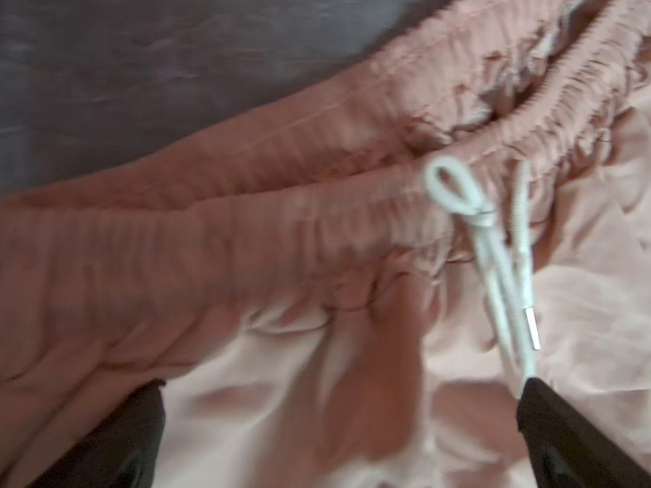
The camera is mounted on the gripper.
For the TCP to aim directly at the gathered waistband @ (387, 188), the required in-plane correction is 0.017 meters right and 0.035 meters up.
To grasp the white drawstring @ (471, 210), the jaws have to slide right.
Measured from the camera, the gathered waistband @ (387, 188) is 0.123 meters away.
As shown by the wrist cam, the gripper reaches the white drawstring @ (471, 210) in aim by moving up.
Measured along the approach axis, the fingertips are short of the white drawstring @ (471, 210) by 0.045 meters.
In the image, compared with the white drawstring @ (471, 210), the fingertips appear lower.
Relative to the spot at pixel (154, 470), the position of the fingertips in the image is higher.
